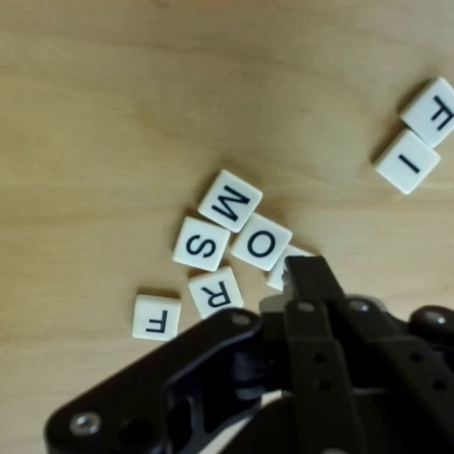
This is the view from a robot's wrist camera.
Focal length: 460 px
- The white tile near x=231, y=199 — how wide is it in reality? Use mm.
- 18 millimeters wide.
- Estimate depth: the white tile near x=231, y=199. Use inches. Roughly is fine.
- About 7 inches from the camera.
